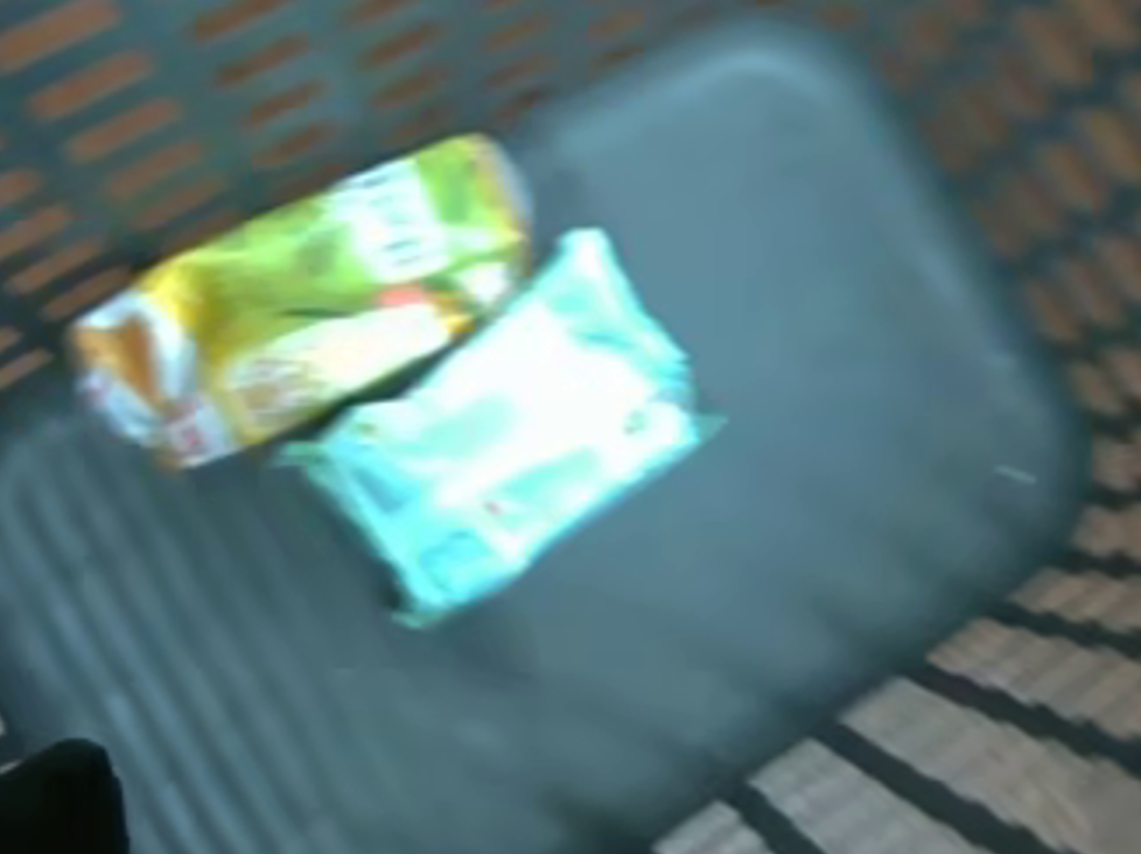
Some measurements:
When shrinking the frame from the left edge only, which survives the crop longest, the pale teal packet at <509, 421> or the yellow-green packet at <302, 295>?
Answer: the pale teal packet
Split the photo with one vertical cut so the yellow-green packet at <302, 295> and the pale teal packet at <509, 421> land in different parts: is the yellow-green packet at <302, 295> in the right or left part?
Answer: left
